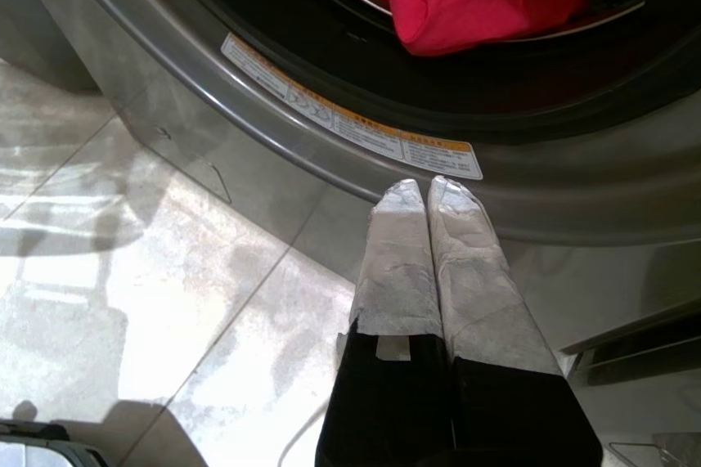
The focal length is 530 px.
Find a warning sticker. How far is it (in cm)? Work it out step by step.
Position in the image: (354, 128)
Endpoints: (228, 59), (482, 176)
Size in the image = √((482 - 228)² + (176 - 59)²) = 280 px
Real size ≈ 24.2 cm
Distance = focal length × real size / size in the image = 530 × 24.2 / 280 = 45.8 cm
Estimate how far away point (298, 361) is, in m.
0.686
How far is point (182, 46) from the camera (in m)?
0.455
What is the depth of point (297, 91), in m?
0.449
